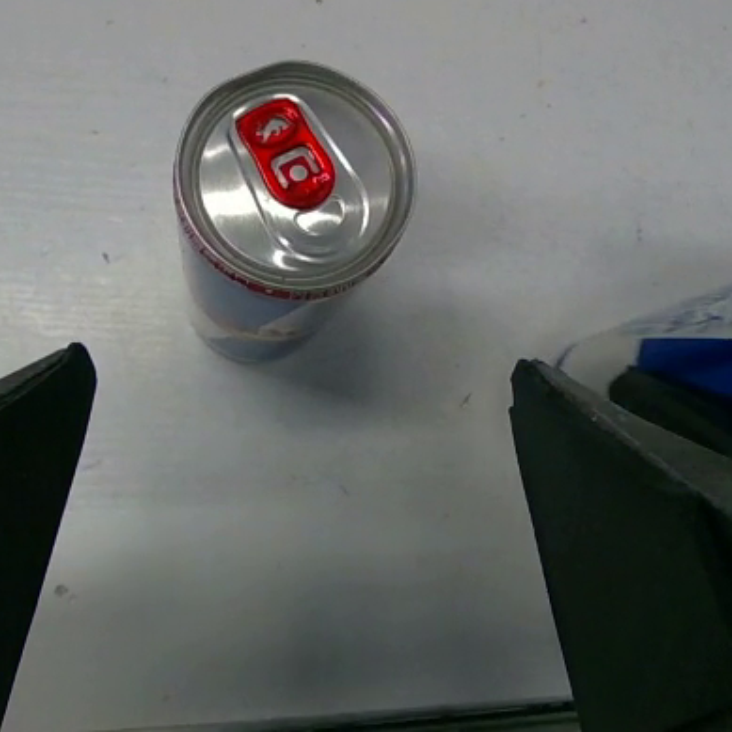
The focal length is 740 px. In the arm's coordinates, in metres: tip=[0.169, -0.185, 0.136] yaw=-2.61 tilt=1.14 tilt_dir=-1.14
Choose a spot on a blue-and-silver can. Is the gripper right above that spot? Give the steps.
Blue-and-silver can: pixel (296, 162)
Where the gripper would land: (239, 416)
Error right in the picture ~ -0.002 m
Error up in the picture ~ 0.044 m
Picture right, in the arm's axes = (cos(yaw), sin(yaw)) = (cos(-2.61), sin(-2.61)) = (-0.862, -0.507)
Picture up, in the arm's axes = (-sin(yaw), cos(yaw)) = (0.507, -0.862)
Move = error right * picture right + error up * picture up = -0.002 * (-0.862, -0.507) + 0.044 * (0.507, -0.862) = (0.024, -0.037) m
Goal = tip + move = (0.169, -0.185) + (0.024, -0.037) = (0.193, -0.222) m
Distance to move = sqrt(0.024**2 + (-0.037)**2) = 0.044 m
Lined up (within 0.02 m)? 0.044 >= 0.02, so no
